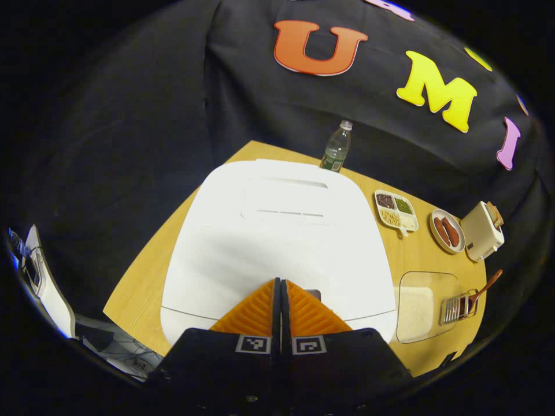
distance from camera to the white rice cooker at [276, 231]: 20 cm
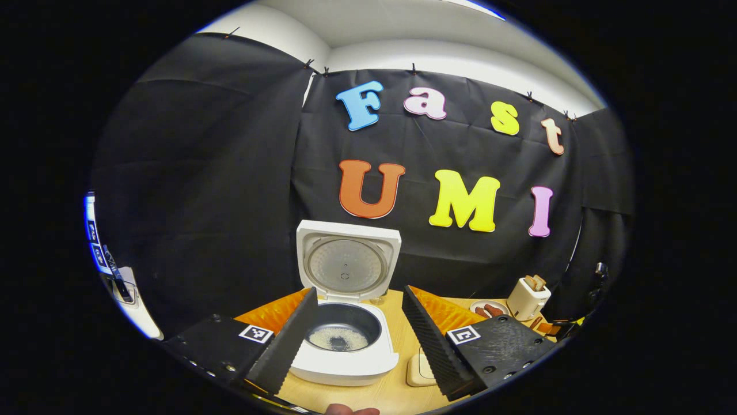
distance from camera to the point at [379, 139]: 81 cm
